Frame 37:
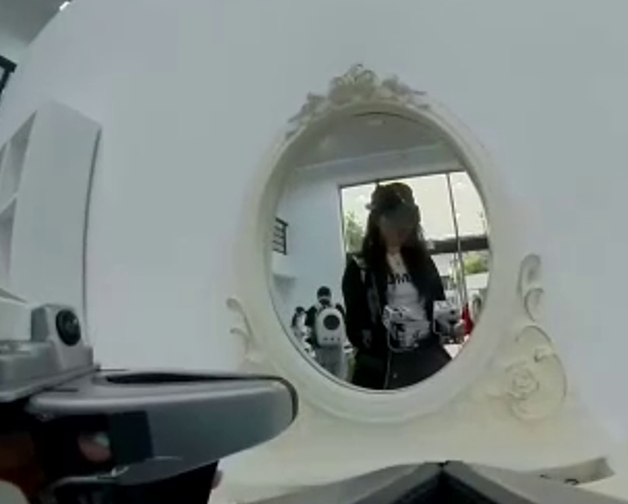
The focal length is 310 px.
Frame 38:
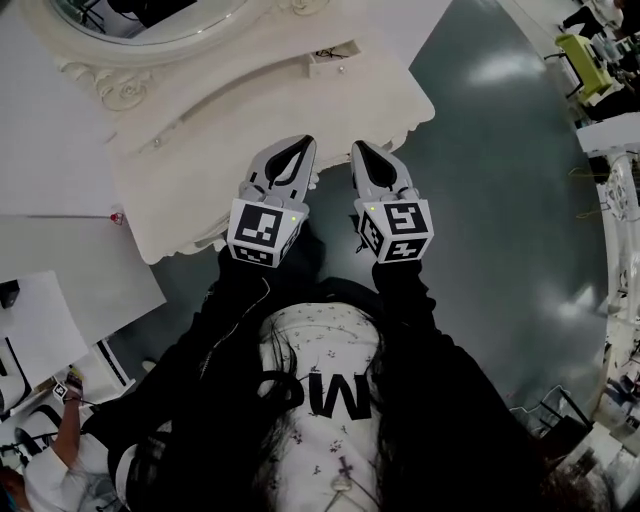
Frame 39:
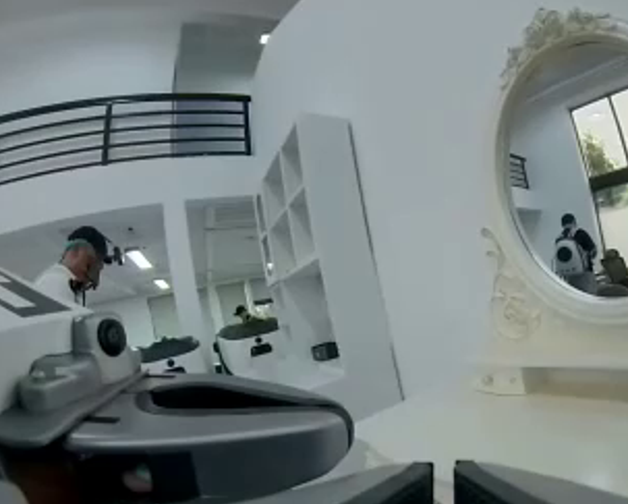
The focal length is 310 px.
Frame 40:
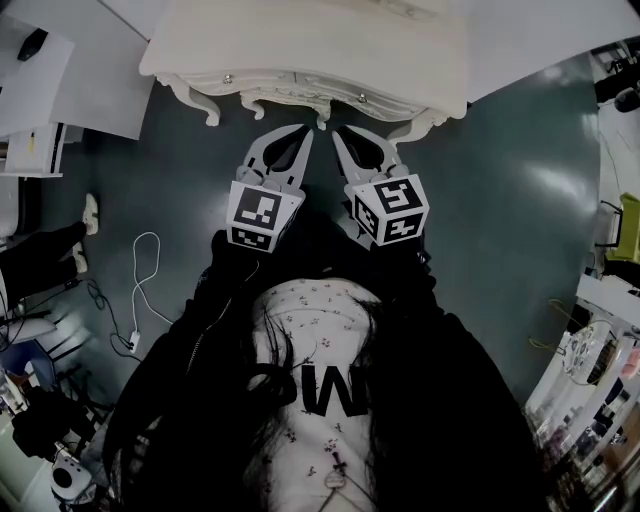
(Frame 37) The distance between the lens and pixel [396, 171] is 0.610 m.
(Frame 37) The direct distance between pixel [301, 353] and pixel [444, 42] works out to 0.715 m.
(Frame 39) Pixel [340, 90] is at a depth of 1.558 m.
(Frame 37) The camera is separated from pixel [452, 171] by 0.556 m.
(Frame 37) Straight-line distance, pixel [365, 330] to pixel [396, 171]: 0.319 m.
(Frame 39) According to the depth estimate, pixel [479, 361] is 0.604 m from the camera.
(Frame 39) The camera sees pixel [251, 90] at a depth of 3.675 m.
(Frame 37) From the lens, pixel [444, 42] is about 0.592 m away.
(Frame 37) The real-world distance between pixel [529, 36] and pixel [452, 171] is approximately 0.389 m.
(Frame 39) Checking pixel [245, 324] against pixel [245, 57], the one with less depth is pixel [245, 324].
